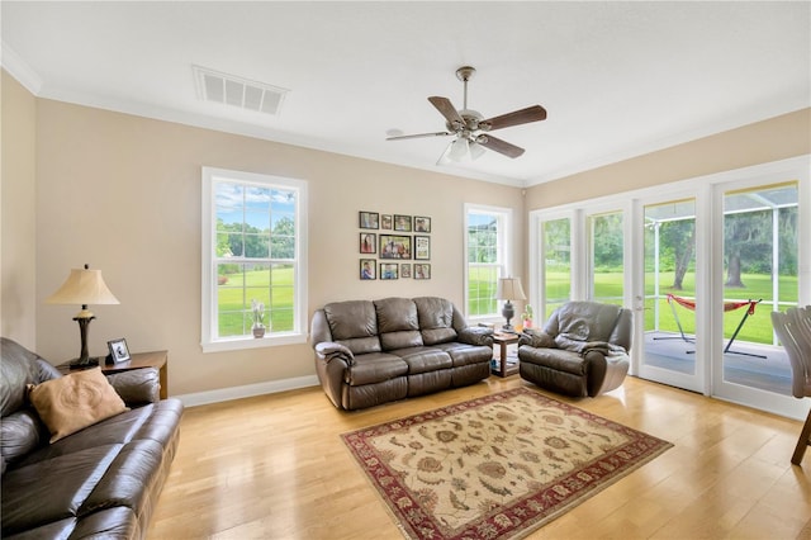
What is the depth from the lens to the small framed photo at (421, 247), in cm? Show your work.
Opposite edges: (422, 235), (422, 260)
Actual size across the view: about 36.6 cm
Size in the image = 260 - 235 = 25 px
Focal length: about 330 px
Distance = focal length * actual size / size in the image = 330 * 36.6 / 25 = 483.1 cm
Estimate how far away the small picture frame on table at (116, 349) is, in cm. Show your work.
Opposite edges: (118, 338), (118, 364)
Actual size across the view: about 21.6 cm
Size in the image = 364 - 338 = 26 px
Distance = focal length * actual size / size in the image = 330 * 21.6 / 26 = 274.2 cm
